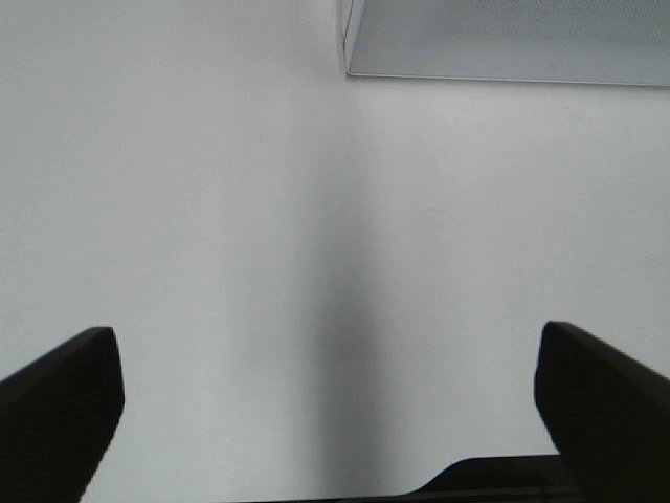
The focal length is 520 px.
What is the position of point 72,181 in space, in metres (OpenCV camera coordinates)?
(-0.210, -0.038, 0.421)

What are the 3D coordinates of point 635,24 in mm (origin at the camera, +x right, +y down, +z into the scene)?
(223, -150, 383)

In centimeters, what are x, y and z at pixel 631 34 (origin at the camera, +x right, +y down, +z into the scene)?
(22.6, -14.7, 39.4)

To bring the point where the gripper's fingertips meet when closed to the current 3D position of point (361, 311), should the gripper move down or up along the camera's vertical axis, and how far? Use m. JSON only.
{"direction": "down", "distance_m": 0.036}

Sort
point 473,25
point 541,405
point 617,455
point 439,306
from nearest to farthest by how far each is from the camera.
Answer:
point 617,455, point 541,405, point 473,25, point 439,306

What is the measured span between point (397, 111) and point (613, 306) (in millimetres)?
247

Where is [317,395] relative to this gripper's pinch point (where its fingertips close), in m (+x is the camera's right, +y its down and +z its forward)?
(-0.012, 0.097, 0.280)

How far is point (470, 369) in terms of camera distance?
0.415m

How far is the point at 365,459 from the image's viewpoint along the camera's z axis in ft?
1.289

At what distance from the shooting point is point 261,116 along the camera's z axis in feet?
1.467

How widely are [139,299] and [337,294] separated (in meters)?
0.155

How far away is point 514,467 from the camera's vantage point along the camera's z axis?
400mm

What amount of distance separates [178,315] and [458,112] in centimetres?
29.5

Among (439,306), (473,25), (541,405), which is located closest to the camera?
(541,405)

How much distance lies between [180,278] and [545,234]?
12.11 inches

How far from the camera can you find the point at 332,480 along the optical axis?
38.8 centimetres

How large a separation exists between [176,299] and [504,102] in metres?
0.331

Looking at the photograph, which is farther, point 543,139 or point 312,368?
point 543,139

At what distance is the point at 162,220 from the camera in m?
0.420

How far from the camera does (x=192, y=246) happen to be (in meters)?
0.418

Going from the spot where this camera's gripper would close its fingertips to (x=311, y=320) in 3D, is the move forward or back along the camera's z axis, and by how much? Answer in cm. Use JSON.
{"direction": "forward", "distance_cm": 29.2}

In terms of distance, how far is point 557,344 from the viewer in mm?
112

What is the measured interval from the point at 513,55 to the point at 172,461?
407 mm

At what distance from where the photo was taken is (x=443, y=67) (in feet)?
1.421

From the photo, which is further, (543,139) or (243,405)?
(543,139)

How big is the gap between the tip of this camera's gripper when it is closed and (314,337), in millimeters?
295

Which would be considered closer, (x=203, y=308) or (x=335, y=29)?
(x=203, y=308)
